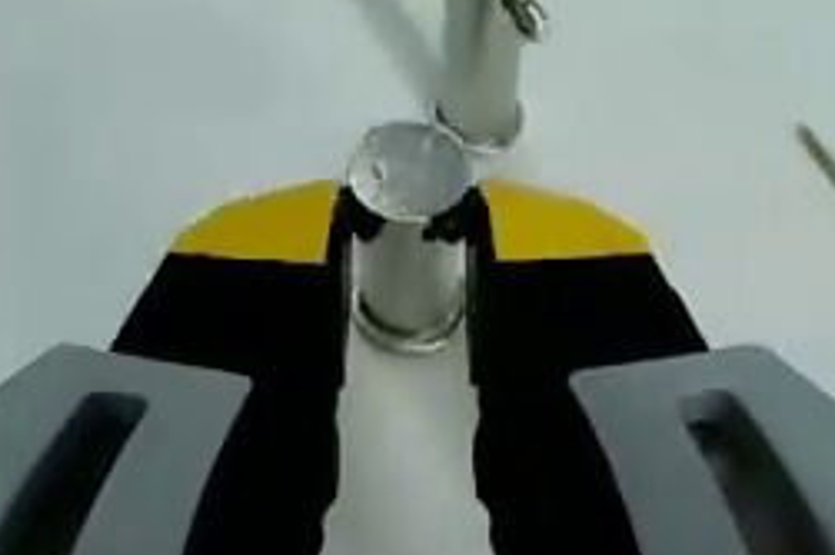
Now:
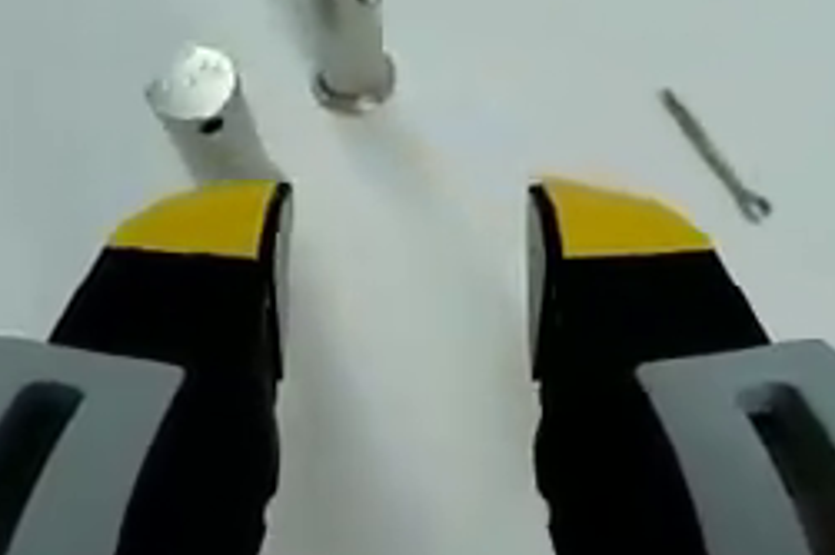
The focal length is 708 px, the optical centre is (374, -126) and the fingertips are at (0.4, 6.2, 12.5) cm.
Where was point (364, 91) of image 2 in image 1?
[486, 134]
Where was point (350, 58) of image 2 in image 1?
[479, 94]
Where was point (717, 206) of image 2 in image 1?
out of view
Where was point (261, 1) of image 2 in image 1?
[358, 25]
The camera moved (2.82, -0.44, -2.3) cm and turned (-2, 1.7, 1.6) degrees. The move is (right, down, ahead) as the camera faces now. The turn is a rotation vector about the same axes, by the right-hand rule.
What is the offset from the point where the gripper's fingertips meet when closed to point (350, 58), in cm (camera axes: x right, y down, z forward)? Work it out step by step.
Same point in image 1: (479, 94)
Lens distortion: small
With the camera's turn undone = (479, 94) rotated by (2, -1.7, -1.6) degrees = (462, 64)
Disparity in x = 462 − 350 = 112 px
Pixels from centre = 462 − 374 = 88 px
Depth = (focal length × move right − pixels from centre × move ahead) ÷ disparity = (708 × 2.82 − 88 × (-2.3)) ÷ 112 = (1996.56 − (-202.4)) ÷ 112 = 2198.96 ÷ 112 = 19.6 cm
Right of the camera = (x − centre x) × depth ÷ focal length = (350 − 374) × 19.6 ÷ 708 = -0.7 cm
Down from the camera = (y − centre y) × depth ÷ focal length = (58 − (-126)) × 19.6 ÷ 708 = 5.1 cm
From the fingertips = (right, down, depth) − fingertips = (-0.7, 5.1, 19.6) − (0.4, 6.2, 12.5) = (-1.1, -1.1, 7.1) cm
Would closing now pinch that exact spot? no
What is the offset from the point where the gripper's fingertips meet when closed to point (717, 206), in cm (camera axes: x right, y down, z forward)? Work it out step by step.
Same point in image 1: out of view, so can't triangulate
Estimated depth ≈ 16.6 cm
Right of the camera ≈ 9.6 cm
Down from the camera ≈ 9.3 cm
From the fingertips = (right, down, depth) − fingertips = (9.6, 9.3, 16.6) − (0.4, 6.2, 12.5) = (9.2, 3.1, 4.1) cm
Would closing now pinch that exact spot? no
